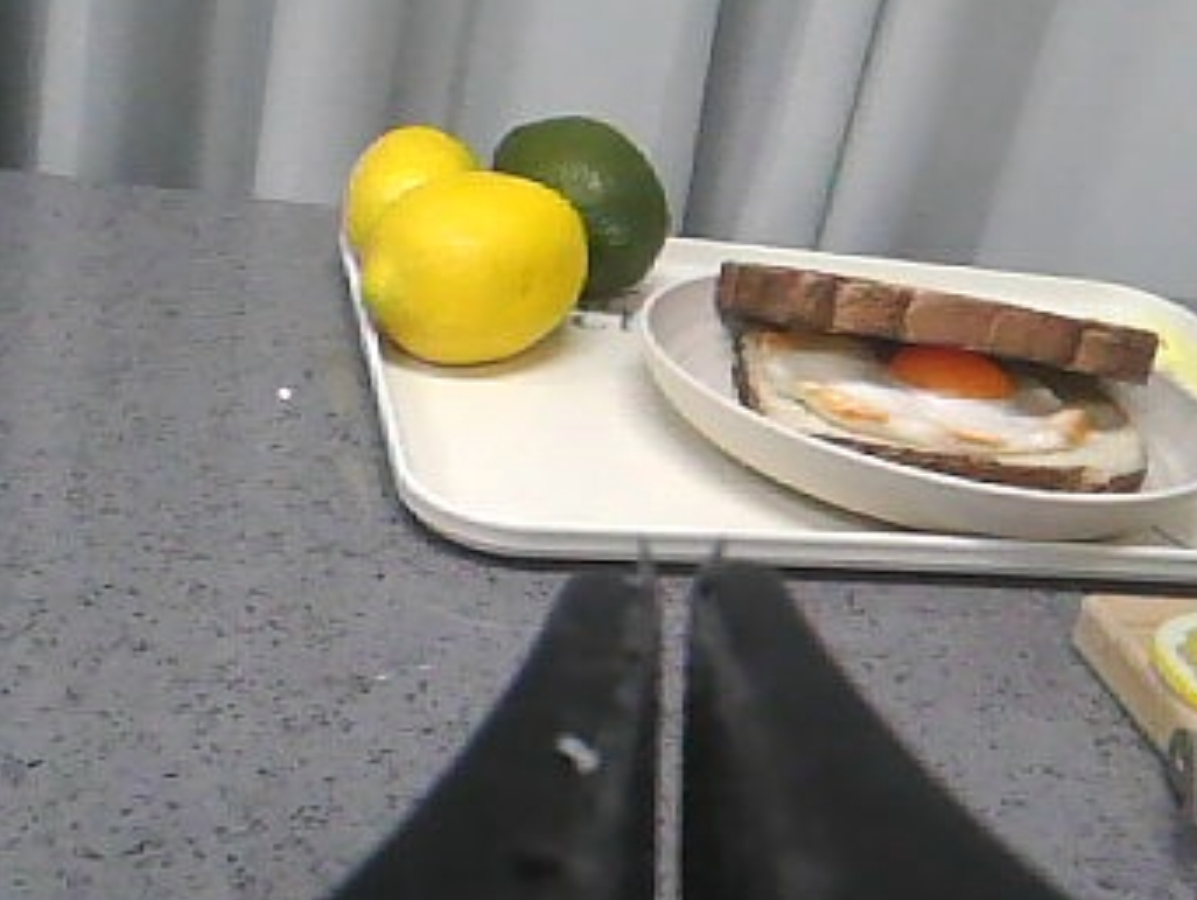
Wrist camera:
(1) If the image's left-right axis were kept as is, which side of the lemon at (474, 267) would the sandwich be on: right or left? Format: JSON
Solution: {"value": "right"}
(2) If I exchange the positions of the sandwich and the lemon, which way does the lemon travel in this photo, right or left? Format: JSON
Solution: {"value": "right"}
